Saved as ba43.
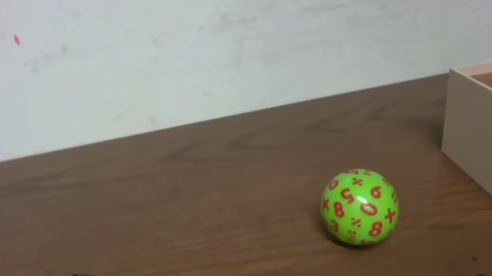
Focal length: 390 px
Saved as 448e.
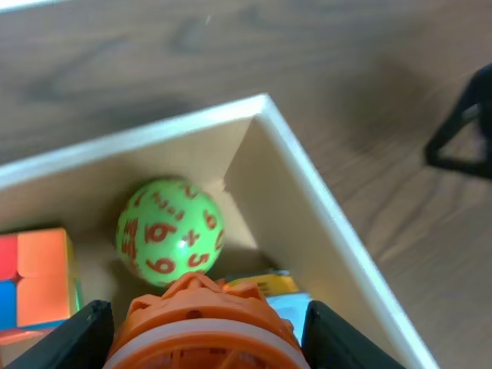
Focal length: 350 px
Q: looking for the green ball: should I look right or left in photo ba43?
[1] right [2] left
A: [1]
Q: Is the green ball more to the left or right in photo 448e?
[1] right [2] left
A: [2]
